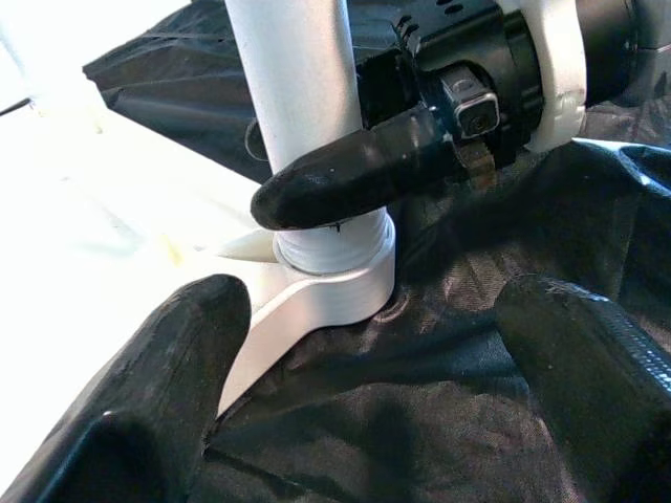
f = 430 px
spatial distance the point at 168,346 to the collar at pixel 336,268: 4.1 in
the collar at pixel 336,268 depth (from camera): 6.6 in
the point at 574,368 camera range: 2.9 in
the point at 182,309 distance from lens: 3.0 in
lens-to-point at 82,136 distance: 12.2 in
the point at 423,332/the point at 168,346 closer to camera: The point at 168,346
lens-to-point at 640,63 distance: 5.0 in
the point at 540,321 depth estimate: 3.3 in
